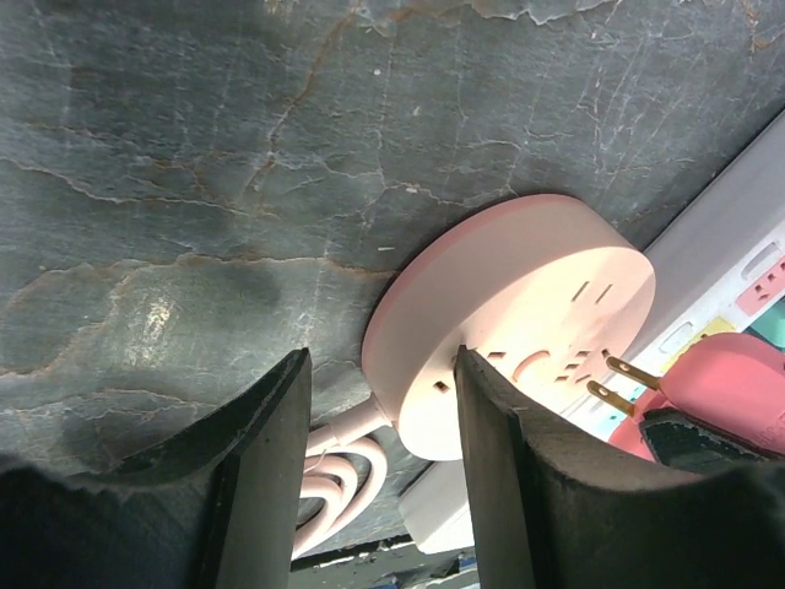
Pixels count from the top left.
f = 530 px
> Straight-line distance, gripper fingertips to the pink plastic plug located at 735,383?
around 9.7 centimetres
